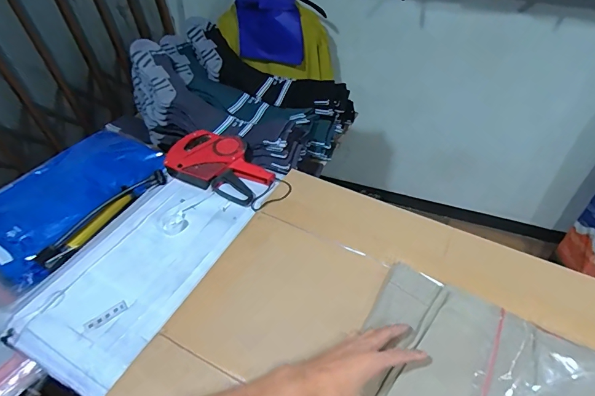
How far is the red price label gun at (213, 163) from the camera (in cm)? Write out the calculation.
Edge pixels: (172, 145), (271, 187)
Actual span ≈ 23.0 cm
Apparent span = √((271 - 172)² + (187 - 145)²) = 108 px
Focal length ≈ 380 px
Distance from the camera = focal length × actual span / apparent span = 380 × 23.0 / 108 = 80.9 cm
